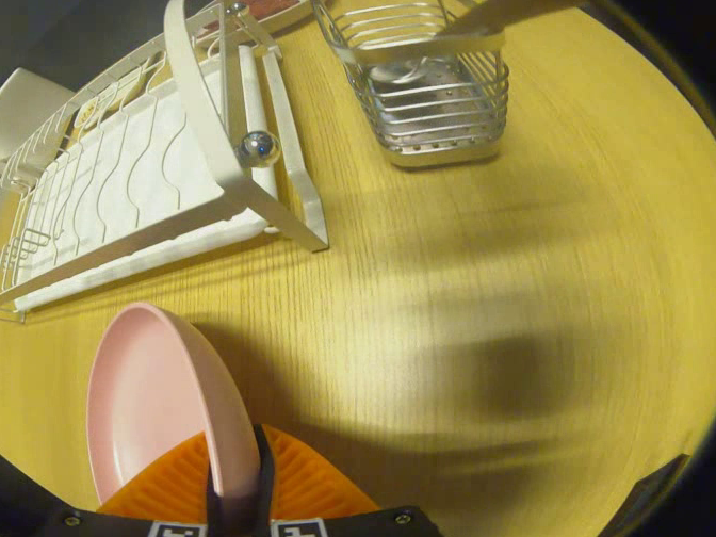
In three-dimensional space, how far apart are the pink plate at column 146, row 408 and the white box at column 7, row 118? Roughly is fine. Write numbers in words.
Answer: Four hundred ninety-seven millimetres
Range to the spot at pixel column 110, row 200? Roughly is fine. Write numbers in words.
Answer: Two hundred fifty-two millimetres
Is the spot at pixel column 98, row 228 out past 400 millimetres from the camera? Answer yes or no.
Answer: No
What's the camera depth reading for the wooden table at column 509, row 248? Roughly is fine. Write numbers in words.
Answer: One hundred sixty-four millimetres
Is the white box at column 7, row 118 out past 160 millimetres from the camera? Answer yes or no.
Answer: Yes
